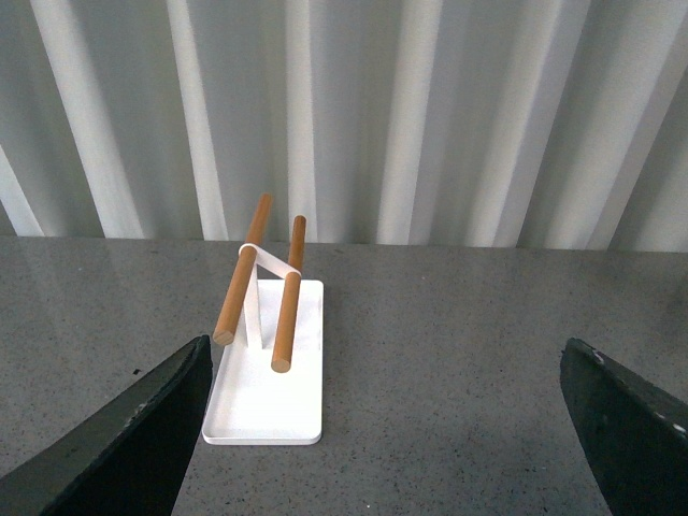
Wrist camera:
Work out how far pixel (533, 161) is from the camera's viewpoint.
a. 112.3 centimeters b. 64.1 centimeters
b. 64.1 centimeters
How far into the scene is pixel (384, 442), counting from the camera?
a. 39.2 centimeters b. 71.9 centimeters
a. 39.2 centimeters
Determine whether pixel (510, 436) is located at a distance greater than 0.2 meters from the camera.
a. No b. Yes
b. Yes
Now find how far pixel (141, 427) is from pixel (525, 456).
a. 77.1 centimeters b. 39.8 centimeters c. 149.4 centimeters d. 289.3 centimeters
b. 39.8 centimeters
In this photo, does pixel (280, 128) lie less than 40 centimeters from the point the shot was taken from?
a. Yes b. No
b. No
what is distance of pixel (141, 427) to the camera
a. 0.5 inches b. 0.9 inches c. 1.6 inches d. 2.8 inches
d. 2.8 inches
